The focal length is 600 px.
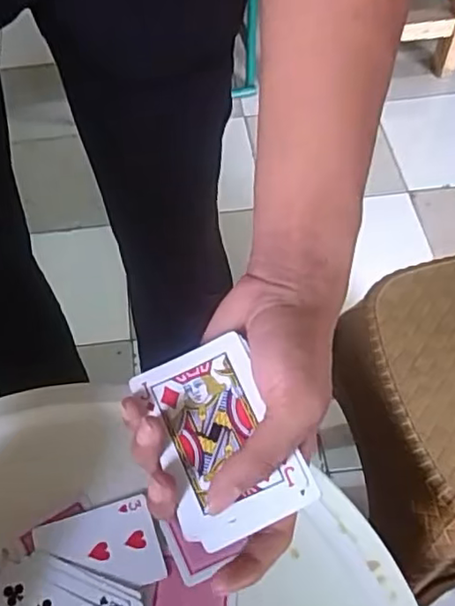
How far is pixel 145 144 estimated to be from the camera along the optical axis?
1.842ft

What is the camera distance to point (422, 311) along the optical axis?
598mm

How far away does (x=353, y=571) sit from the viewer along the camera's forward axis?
39.3 cm

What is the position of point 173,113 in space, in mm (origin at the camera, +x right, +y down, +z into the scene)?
(-49, -157, 539)

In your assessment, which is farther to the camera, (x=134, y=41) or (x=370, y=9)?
(x=134, y=41)

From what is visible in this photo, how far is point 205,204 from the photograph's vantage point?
2.037 feet

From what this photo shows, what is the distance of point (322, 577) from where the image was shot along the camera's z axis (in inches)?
15.50

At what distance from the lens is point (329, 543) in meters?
0.40

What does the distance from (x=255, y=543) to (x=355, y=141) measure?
0.20 meters

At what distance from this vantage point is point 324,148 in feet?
1.03

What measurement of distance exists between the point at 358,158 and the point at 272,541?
7.61 inches

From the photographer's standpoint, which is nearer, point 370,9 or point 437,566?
point 370,9

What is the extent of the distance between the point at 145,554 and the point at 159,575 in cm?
1.8

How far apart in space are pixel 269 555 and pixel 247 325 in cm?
11.5

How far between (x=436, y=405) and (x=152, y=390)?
12.35 inches

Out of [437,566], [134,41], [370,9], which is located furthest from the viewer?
[437,566]

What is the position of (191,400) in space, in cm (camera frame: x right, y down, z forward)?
(-1.9, 5.1, 30.5)

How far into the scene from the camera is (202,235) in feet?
2.08

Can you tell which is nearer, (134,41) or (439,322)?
(134,41)

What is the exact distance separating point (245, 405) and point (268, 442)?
0.03 metres

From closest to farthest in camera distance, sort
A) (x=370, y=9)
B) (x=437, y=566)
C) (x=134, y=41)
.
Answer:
(x=370, y=9), (x=134, y=41), (x=437, y=566)

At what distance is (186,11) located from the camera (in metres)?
0.46

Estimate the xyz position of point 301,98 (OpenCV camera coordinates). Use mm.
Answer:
(34, -96, 315)
